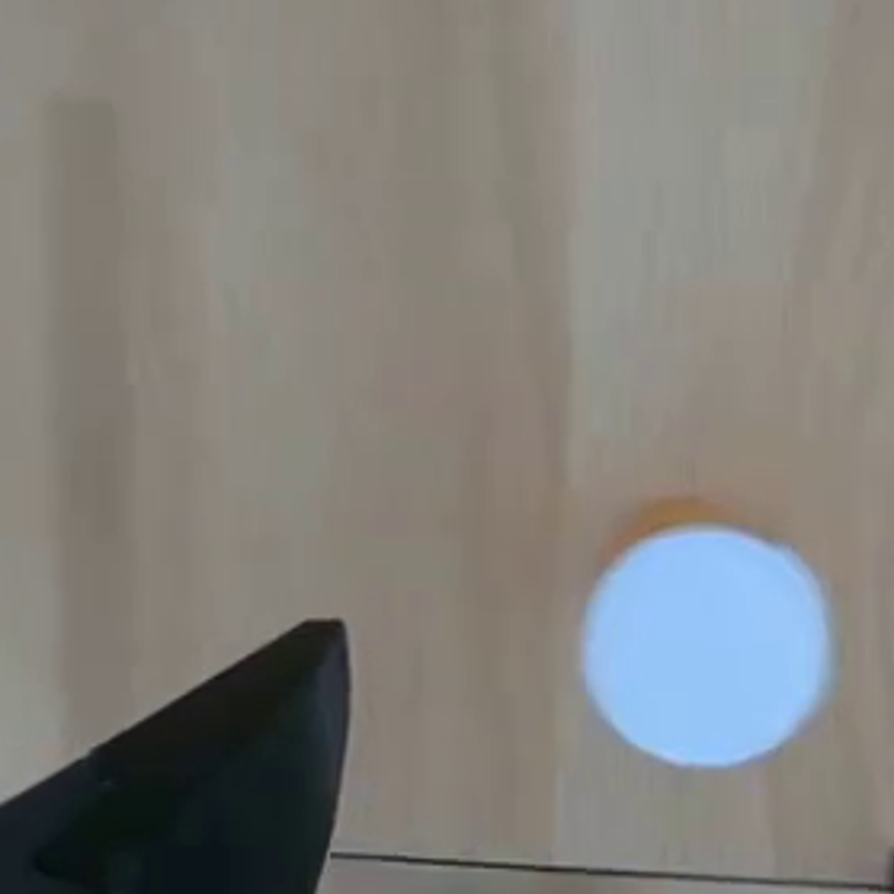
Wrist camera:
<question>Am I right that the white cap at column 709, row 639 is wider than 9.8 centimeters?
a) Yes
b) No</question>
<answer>b)</answer>
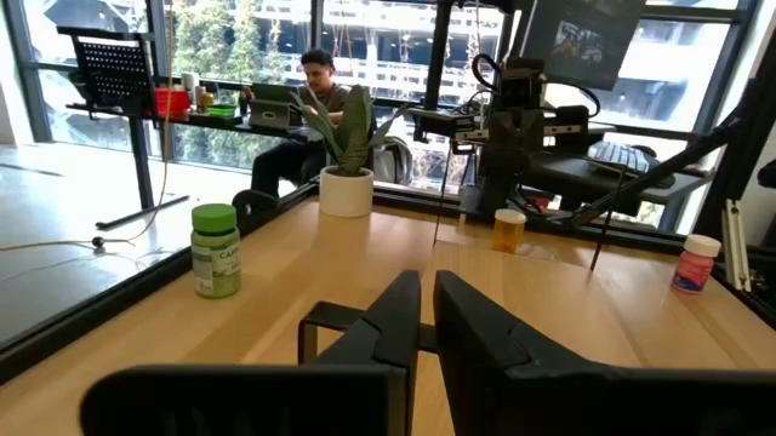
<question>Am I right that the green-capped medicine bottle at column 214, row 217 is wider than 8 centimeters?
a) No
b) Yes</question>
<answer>a)</answer>
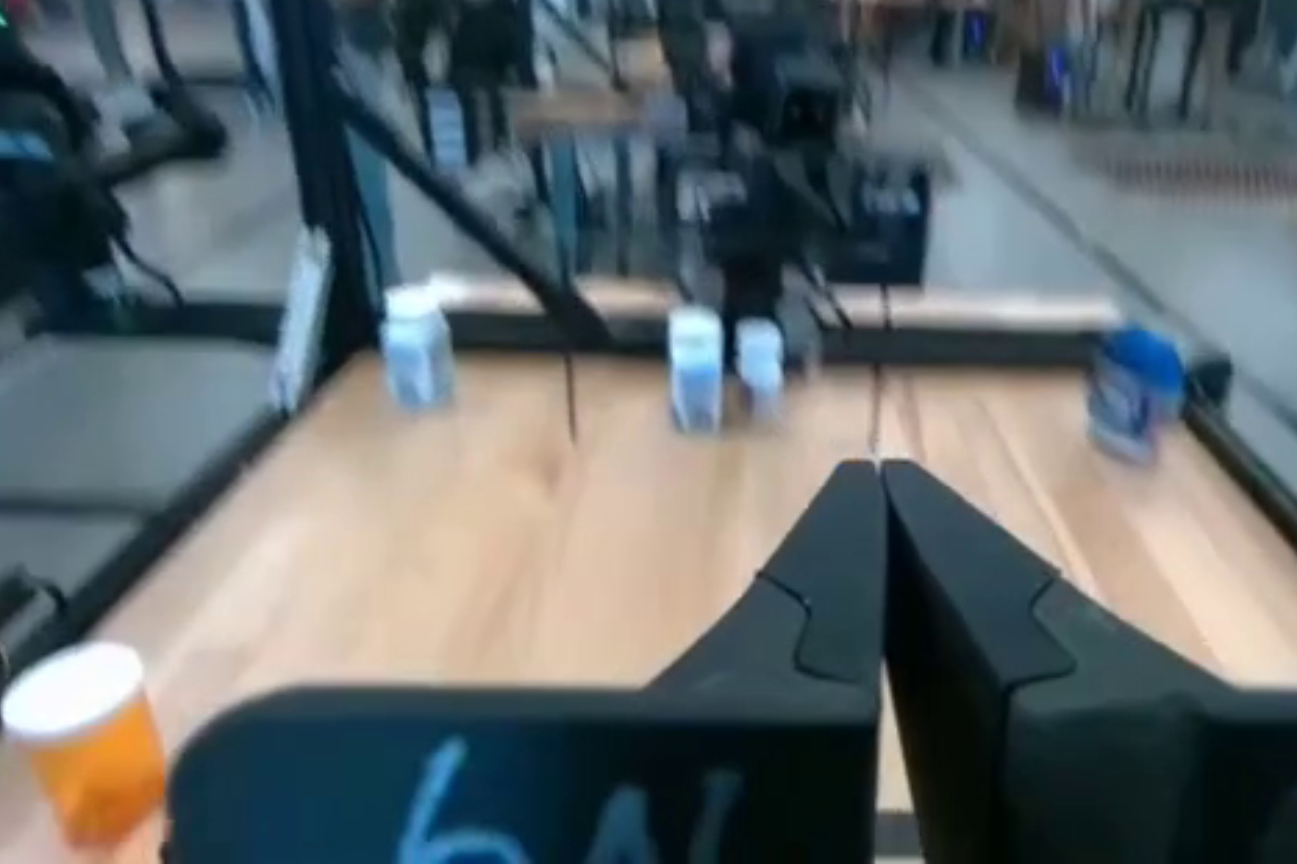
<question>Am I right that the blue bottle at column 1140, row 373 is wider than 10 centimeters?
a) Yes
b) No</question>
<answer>b)</answer>
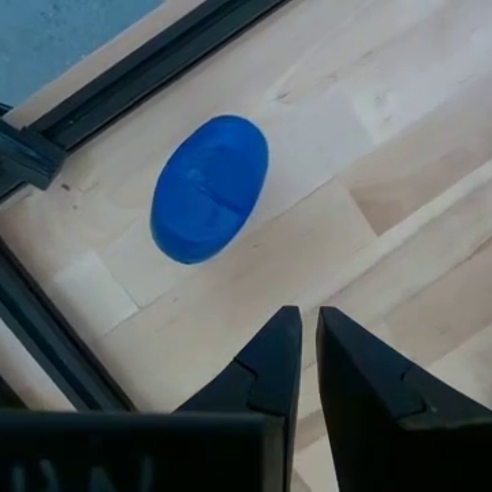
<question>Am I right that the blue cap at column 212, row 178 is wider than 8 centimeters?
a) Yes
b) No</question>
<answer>b)</answer>
